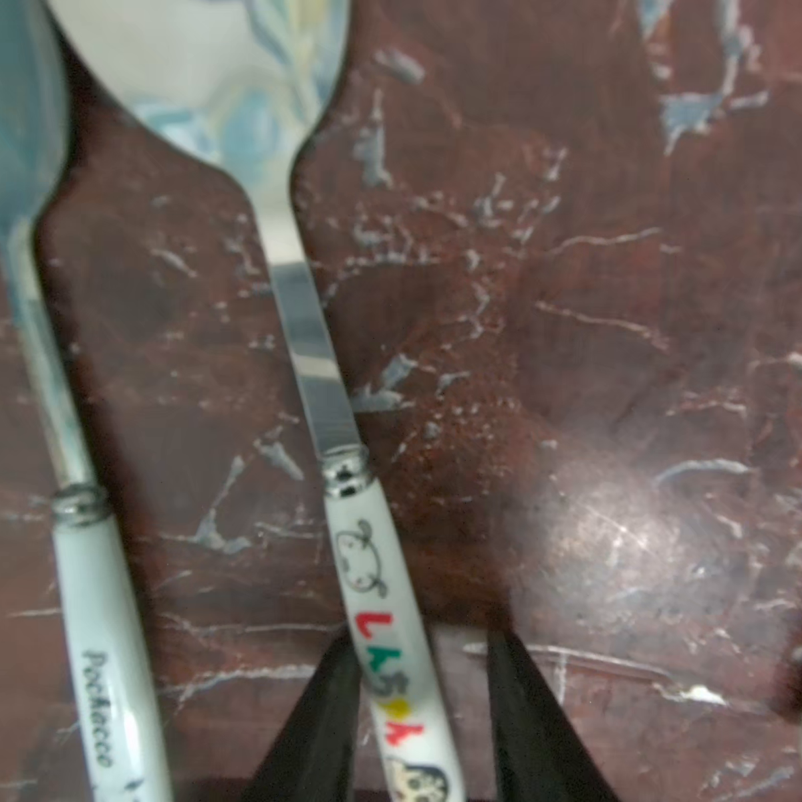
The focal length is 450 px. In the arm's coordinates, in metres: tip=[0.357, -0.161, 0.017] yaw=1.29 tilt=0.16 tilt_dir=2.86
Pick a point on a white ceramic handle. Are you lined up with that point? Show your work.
White ceramic handle: pixel (407, 706)
Where the gripper would land: (422, 653)
Error right in the image ≈ -0.003 m
Error up in the image ≈ 0.000 m
Image right, in the arm's axes = (cos(yaw), sin(yaw)) = (cos(1.29), sin(1.29)) = (0.277, 0.961)
Image up, in the arm's axes = (-sin(yaw), cos(yaw)) = (-0.961, 0.277)
Move = error right × image right + error up × image up = -0.003 × (0.277, 0.961) + 0.000 × (-0.961, 0.277) = (-0.001, -0.003) m
New position = tip + move = (0.357, -0.161) + (-0.001, -0.003) = (0.356, -0.164) m
Distance to move = √((-0.001)² + (-0.003)²) = 0.003 m
Lined up (within 0.02 m)? 0.003 < 0.02, so yes
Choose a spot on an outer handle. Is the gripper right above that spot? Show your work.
Outer handle: pixel (122, 736)
Where the gripper would land: (422, 653)
Error right in the image ≈ -0.060 m
Error up in the image ≈ -0.009 m
Image right, in the arm's axes = (cos(yaw), sin(yaw)) = (cos(1.29), sin(1.29)) = (0.277, 0.961)
Image up, in the arm's axes = (-sin(yaw), cos(yaw)) = (-0.961, 0.277)
Move = error right × image right + error up × image up = -0.060 × (0.277, 0.961) + (-0.009) × (-0.961, 0.277) = (-0.008, -0.060) m
New position = tip + move = (0.357, -0.161) + (-0.008, -0.060) = (0.349, -0.221) m
Distance to move = √((-0.008)² + (-0.060)²) = 0.061 m
Lined up (within 0.02 m)? 0.061 ≥ 0.02, so no
